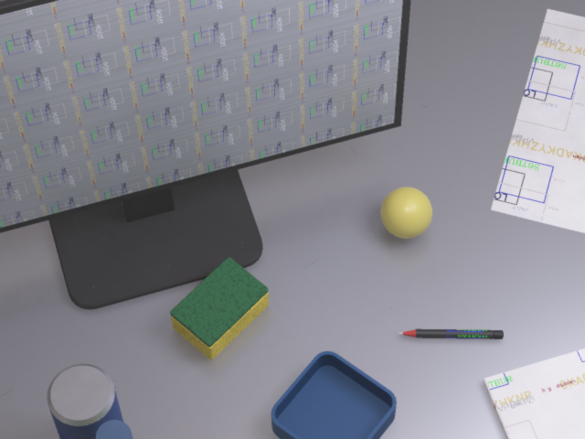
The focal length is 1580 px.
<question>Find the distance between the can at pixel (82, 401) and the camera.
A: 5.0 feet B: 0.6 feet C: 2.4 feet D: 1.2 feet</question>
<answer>A</answer>
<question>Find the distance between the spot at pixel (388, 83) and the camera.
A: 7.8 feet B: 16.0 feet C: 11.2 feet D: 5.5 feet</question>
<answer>D</answer>
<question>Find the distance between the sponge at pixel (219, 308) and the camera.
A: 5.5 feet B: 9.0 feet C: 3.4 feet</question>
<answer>A</answer>
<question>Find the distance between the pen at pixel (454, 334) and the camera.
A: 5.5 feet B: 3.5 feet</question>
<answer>A</answer>
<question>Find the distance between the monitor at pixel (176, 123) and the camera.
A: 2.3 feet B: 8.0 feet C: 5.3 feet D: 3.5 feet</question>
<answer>C</answer>
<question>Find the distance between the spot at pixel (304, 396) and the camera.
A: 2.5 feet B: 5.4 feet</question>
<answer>B</answer>
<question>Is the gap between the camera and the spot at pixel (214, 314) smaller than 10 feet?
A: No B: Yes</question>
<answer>B</answer>
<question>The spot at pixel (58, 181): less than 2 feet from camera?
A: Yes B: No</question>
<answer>B</answer>
